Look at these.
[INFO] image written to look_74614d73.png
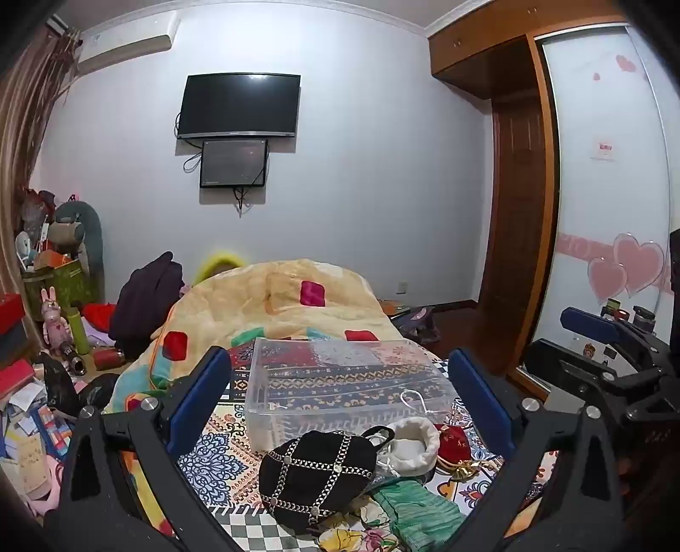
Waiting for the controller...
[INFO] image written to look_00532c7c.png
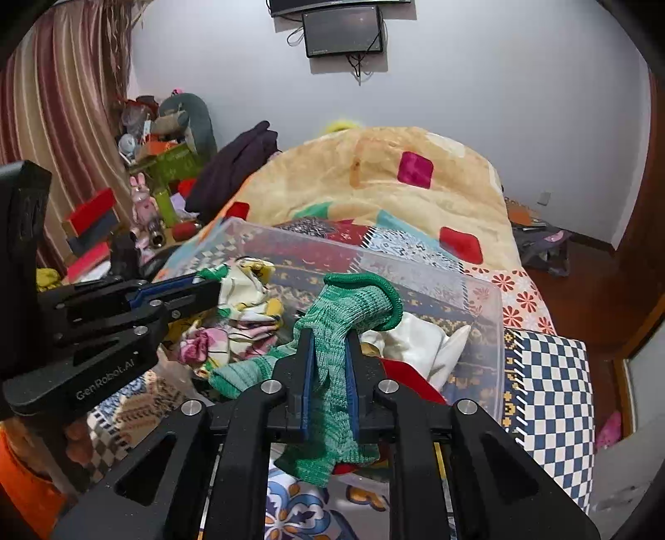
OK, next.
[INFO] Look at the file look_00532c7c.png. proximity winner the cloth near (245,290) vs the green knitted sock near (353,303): the green knitted sock
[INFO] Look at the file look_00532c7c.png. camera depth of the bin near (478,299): 0.18 meters
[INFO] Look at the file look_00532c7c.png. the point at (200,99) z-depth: 1.26 meters
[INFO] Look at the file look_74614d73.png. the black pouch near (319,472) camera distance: 0.18 meters
